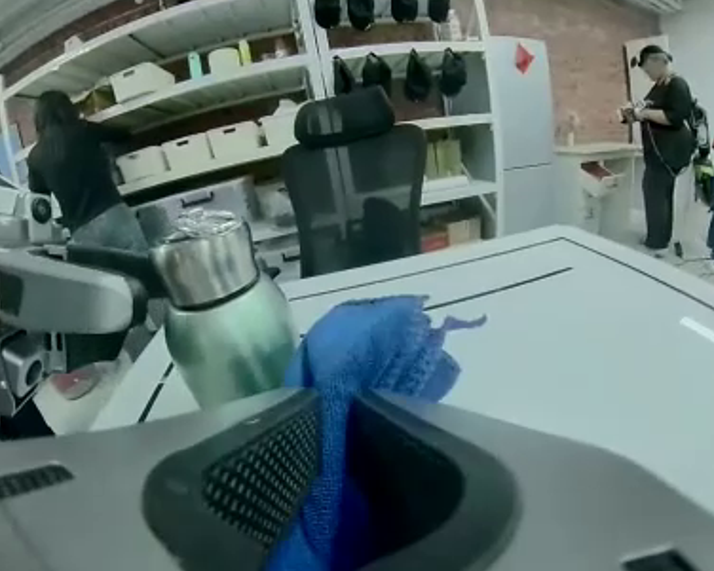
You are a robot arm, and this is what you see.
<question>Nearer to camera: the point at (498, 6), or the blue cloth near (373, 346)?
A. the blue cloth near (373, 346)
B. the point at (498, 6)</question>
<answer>A.</answer>
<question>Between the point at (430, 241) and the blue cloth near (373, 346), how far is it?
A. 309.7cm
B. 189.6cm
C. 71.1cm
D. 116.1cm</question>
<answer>B.</answer>
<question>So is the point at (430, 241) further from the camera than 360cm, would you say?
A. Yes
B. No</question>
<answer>B.</answer>
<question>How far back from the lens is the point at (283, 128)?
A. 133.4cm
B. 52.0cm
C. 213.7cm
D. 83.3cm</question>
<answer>A.</answer>
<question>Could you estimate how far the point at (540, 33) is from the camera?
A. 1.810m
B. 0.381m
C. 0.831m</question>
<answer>A.</answer>
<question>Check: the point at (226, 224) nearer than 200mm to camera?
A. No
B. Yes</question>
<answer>B.</answer>
